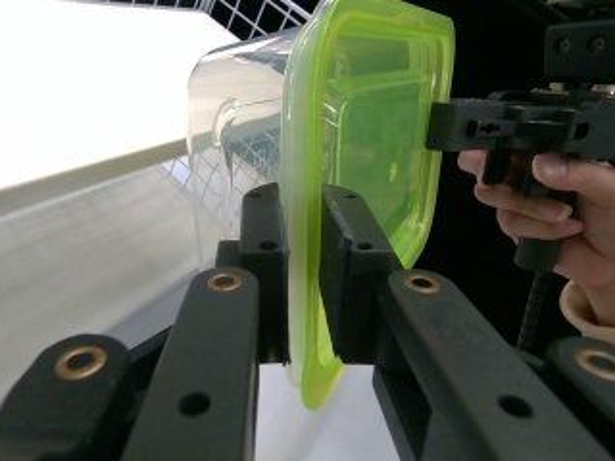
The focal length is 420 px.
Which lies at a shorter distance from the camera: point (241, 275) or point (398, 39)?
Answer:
The nearer one is point (241, 275).
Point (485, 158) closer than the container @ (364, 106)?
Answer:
no
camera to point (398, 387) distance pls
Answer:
7.9 cm, roughly.
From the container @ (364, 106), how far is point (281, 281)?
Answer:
Roughly 13.1 cm.
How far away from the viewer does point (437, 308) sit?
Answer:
Maybe 7.2 cm.
